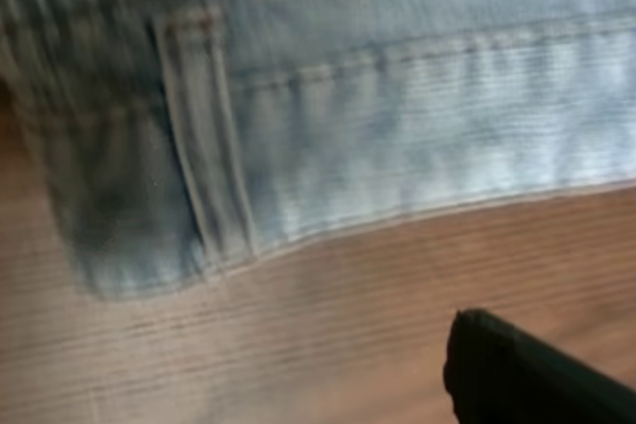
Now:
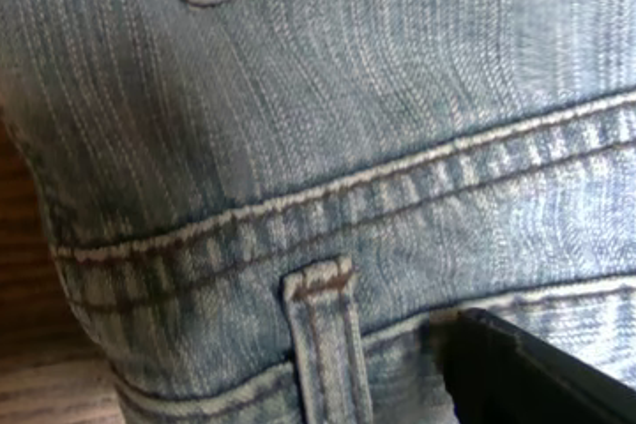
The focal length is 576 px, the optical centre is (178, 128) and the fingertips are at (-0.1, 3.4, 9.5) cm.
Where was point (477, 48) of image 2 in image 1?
out of view
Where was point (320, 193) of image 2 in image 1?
out of view
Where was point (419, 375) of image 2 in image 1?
[289, 123]
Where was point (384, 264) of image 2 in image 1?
[253, 13]
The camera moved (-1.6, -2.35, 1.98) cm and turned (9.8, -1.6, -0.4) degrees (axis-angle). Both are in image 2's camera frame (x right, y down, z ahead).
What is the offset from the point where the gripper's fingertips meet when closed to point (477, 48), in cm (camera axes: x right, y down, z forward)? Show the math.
Same point in image 1: out of view, so can't triangulate
Estimated depth ≈ 9.4 cm
Right of the camera = (x − centre x) × depth ÷ focal length = (477 − 178) × 9.4 ÷ 576 = 4.9 cm
Down from the camera = (y − centre y) × depth ÷ focal length = (48 − 128) × 9.4 ÷ 576 = -1.3 cm
From the fingertips = (right, down, depth) − fingertips = (4.9, -1.3, 9.4) − (-0.1, 3.4, 9.5) = (5.0, -4.7, -0.1) cm
Between the fingers? no
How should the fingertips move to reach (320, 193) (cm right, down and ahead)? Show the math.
Same point in image 1: out of view, so can't triangulate
Estimated depth ≈ 9.1 cm
Right of the camera = (x − centre x) × depth ÷ focal length = (320 − 178) × 9.1 ÷ 576 = 2.2 cm
Down from the camera = (y − centre y) × depth ÷ focal length = (193 − 128) × 9.1 ÷ 576 = 1.0 cm
From the fingertips = (right, down, depth) − fingertips = (2.2, 1.0, 9.1) − (-0.1, 3.4, 9.5) = (2.3, -2.4, -0.4) cm
Between the fingers? no
